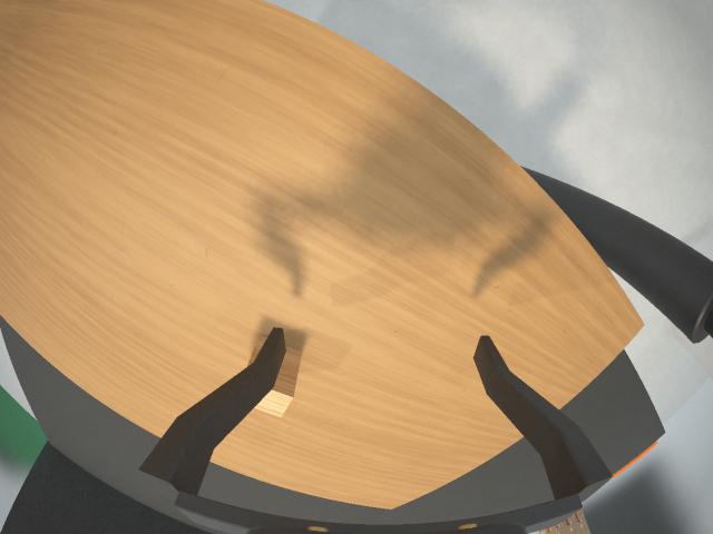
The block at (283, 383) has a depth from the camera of 6 in.
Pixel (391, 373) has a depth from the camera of 7 in.
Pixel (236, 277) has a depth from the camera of 6 in.
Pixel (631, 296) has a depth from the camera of 38 in.
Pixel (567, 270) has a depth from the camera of 6 in.
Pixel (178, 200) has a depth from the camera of 5 in.
